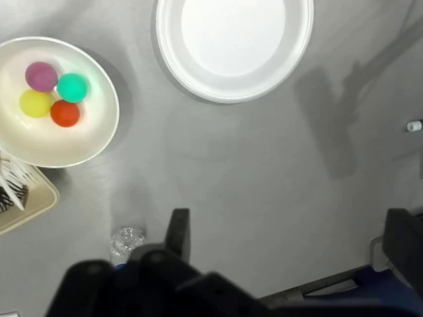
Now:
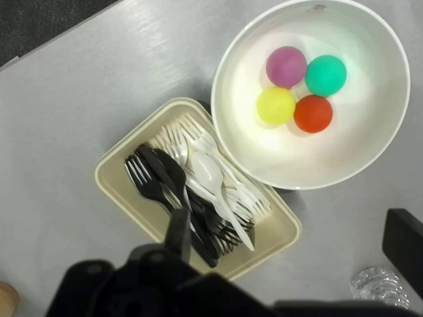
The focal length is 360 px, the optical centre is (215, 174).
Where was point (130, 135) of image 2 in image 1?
out of view
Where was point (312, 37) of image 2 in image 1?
[64, 59]
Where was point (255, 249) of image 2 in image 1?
[24, 209]
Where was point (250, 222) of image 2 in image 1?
[24, 188]
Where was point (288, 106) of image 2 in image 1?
[45, 105]
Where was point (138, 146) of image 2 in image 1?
out of view
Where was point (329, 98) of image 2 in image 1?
[76, 103]
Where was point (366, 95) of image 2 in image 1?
[104, 106]
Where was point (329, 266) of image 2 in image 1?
[93, 225]
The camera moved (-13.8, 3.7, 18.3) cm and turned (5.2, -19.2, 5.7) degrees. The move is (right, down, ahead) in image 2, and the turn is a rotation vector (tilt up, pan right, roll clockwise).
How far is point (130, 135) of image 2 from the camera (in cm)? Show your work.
Match in image 1: out of view, so can't triangulate
Estimated depth ≈ 38.0 cm
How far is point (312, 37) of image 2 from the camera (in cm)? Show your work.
Match in image 1: (64, 59)
Lens distortion: small
Corrected for the turn = (64, 59) rotated by (-5.2, 19.2, -5.7) degrees = (186, 110)
Disparity in x = 186 − 312 = -126 px
Pixels from centre = 186 − 215 = -29 px
Depth = (focal length × move right − pixels from centre × move ahead) / disparity = (360 × (-13.8) − (-29) × 18.3) / (-126) = (-4968 − (-530.7)) / (-126) = -4437.3 / (-126) = 35.2 cm
